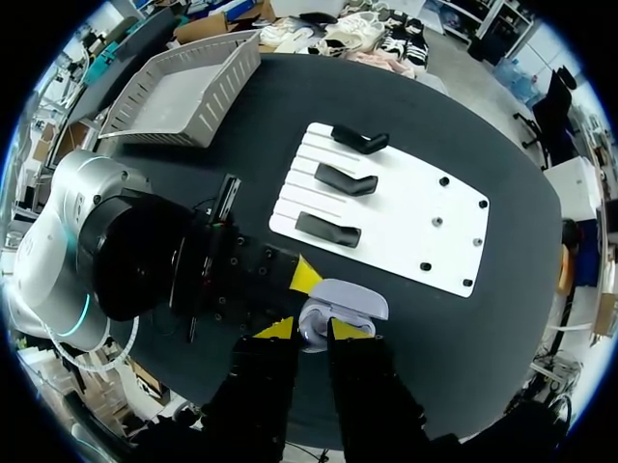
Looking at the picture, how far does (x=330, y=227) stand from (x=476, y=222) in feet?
0.73

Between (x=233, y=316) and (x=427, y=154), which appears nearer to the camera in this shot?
(x=233, y=316)

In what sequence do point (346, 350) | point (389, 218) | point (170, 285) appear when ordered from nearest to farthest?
point (346, 350), point (170, 285), point (389, 218)

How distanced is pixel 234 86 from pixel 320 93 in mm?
142

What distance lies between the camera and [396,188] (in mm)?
237

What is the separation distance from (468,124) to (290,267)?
1.299 ft

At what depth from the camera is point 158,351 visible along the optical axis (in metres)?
0.25

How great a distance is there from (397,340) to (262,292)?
0.21 metres

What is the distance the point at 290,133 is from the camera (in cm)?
25.7

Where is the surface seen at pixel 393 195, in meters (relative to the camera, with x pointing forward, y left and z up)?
(0.237, -0.101, 0.059)

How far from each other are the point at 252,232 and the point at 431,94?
1.280 feet

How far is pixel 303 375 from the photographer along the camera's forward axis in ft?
0.79

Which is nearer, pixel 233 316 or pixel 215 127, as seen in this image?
pixel 233 316

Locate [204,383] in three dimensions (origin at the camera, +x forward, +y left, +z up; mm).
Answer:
(246, 184, -239)

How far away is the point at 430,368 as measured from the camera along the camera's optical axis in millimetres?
230

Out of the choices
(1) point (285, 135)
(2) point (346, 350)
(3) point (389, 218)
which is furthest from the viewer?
(1) point (285, 135)

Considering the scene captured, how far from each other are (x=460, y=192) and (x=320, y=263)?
22.6 centimetres

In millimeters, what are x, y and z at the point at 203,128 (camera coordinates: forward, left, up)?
(228, 158, 163)

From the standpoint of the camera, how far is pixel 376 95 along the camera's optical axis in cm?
25.4

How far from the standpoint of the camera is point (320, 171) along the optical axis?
21.7 centimetres

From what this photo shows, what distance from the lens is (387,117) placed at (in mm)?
251

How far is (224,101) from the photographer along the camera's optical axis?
242 millimetres

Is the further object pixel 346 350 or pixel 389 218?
pixel 389 218
